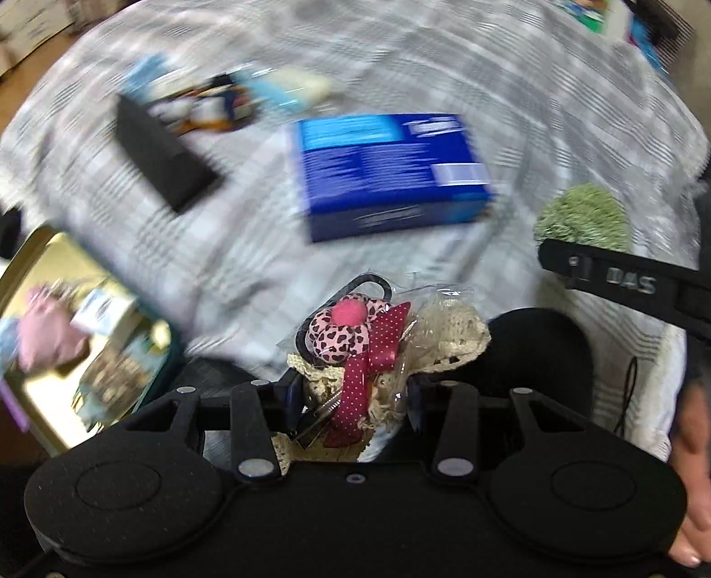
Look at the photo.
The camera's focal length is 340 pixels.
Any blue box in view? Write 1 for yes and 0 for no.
1
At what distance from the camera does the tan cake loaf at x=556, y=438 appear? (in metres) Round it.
No tan cake loaf in view, so I can't say.
